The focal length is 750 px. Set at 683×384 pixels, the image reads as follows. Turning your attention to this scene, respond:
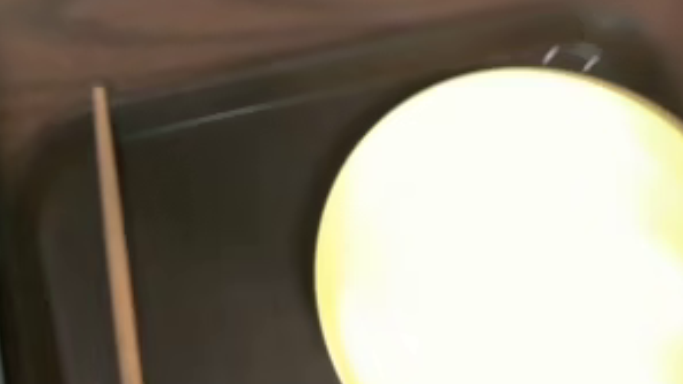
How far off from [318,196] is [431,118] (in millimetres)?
58

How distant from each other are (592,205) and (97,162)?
0.688 feet

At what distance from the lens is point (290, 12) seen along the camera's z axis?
1.148 ft

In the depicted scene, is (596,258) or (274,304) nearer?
(274,304)

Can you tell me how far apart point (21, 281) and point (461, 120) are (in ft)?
0.63

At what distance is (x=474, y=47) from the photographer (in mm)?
350

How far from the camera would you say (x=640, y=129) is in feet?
1.08

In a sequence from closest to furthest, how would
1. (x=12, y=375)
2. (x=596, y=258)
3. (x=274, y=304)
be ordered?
(x=12, y=375) → (x=274, y=304) → (x=596, y=258)

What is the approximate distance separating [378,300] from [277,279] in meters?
0.04

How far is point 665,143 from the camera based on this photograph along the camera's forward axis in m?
0.33

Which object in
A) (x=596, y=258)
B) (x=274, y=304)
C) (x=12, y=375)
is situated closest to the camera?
(x=12, y=375)

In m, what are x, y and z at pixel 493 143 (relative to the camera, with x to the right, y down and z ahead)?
(0.064, -0.021, 0.331)

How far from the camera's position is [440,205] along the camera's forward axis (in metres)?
0.32

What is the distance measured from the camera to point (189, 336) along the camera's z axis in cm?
28.5

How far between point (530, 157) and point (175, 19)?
170mm

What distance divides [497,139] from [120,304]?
173 mm

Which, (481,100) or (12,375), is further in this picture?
(481,100)

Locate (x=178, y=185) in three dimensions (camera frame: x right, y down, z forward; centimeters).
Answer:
(-6.8, -0.3, 30.6)

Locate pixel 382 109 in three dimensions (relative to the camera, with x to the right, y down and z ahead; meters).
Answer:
(0.017, -0.036, 0.333)

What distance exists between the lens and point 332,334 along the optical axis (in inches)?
11.07

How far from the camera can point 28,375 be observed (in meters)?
0.26

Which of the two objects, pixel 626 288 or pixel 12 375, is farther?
pixel 626 288

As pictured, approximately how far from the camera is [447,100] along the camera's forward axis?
324 millimetres
